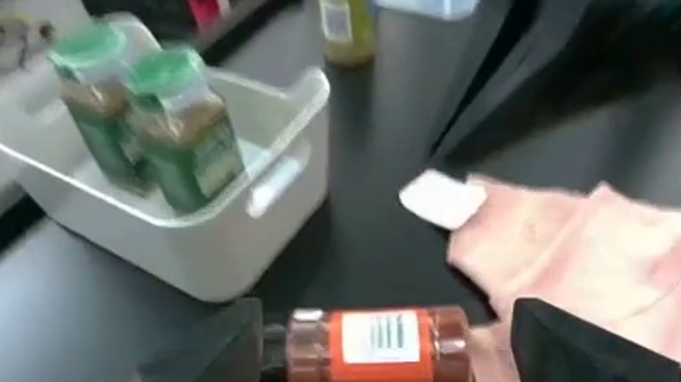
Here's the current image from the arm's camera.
(1) Judging by the camera view, is the spice jar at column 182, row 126 within 0.37 meters of the gripper's fingertips, straight-line? True or false?
Solution: true
(2) With a reach of 0.3 meters from the fingertips, would the gripper be able to touch the black lid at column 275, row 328 without moving the arm? True or false?
Solution: true
